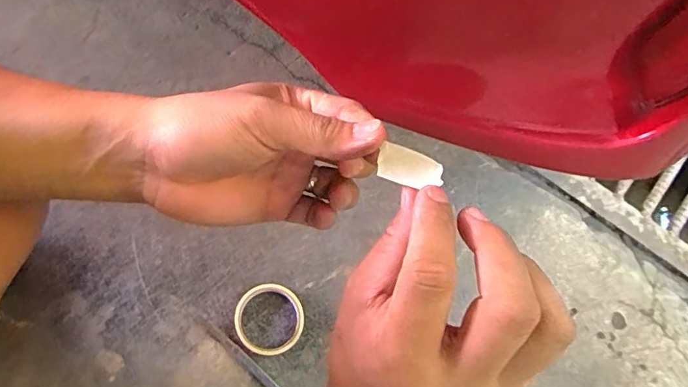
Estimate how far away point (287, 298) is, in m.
0.644
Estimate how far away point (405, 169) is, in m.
0.240
